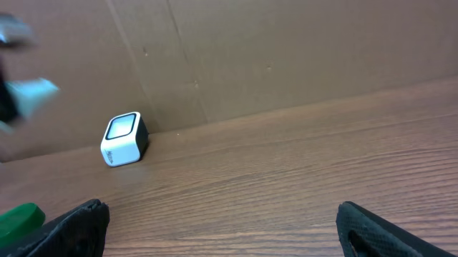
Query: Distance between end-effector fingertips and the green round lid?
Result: approx 0.363 metres
